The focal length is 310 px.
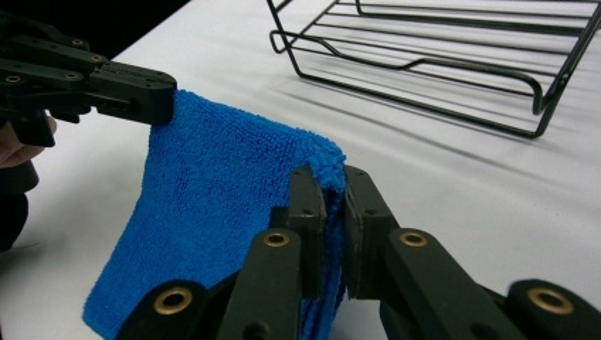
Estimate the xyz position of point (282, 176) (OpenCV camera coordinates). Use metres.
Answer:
(-0.007, 0.003, 0.123)

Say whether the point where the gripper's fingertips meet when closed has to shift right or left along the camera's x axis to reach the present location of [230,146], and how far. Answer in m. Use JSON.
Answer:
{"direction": "left", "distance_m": 0.043}

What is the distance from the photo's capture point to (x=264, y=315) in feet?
0.151

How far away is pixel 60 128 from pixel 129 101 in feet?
1.079

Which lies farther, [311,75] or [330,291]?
[311,75]

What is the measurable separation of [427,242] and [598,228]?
0.138 m

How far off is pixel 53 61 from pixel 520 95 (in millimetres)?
287

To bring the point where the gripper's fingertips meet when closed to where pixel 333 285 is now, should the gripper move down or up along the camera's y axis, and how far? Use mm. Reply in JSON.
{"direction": "down", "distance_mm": 27}

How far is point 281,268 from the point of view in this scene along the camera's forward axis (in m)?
0.058

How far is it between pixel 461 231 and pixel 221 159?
5.16 inches

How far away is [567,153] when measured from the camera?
17.0cm

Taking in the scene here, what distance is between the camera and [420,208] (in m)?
0.178

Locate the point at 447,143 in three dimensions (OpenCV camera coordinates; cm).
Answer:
(9.5, -1.7, 19.9)

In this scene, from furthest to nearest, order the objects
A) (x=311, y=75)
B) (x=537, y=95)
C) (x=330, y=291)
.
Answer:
(x=311, y=75), (x=537, y=95), (x=330, y=291)

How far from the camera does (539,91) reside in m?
0.140

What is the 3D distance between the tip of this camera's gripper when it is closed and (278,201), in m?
0.023

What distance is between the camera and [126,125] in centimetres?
35.0

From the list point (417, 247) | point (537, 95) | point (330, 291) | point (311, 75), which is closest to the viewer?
point (417, 247)

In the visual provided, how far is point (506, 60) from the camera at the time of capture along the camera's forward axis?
0.225m

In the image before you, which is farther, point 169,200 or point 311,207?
point 169,200

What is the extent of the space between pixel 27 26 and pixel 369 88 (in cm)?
22.8

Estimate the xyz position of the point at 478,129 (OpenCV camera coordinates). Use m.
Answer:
(0.115, -0.026, 0.198)

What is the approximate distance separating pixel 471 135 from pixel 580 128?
0.056 meters

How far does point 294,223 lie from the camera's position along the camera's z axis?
7.3 centimetres

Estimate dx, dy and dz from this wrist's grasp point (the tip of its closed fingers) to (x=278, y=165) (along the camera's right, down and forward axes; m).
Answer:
(-0.017, -0.008, 0.012)

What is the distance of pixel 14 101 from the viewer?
0.467 ft

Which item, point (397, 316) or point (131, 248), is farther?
point (131, 248)
